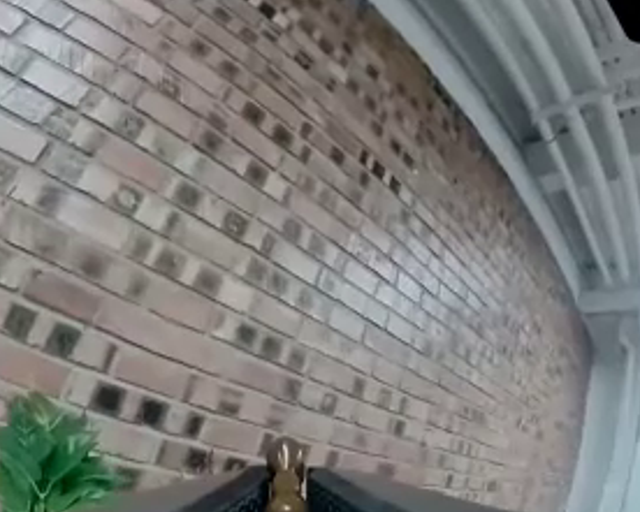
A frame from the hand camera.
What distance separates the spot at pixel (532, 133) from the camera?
1785 mm
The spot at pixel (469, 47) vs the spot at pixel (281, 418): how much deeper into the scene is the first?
787 mm
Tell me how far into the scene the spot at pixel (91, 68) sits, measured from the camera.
505 mm
